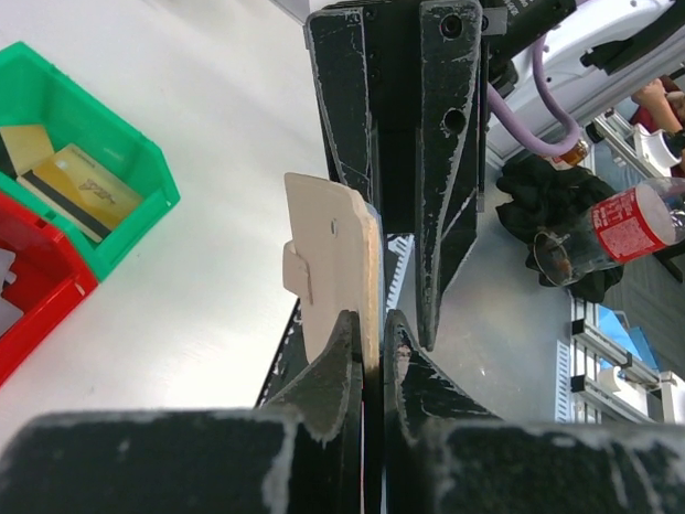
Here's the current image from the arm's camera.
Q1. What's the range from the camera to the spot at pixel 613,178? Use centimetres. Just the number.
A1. 122.0

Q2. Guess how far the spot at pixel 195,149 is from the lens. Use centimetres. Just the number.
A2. 57.7

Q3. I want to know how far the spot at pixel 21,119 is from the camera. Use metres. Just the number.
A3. 0.476

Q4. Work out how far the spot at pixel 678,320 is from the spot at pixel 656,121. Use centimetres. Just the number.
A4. 223.0

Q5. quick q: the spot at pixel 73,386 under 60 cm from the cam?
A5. Yes.

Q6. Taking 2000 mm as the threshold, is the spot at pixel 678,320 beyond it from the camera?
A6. Yes.

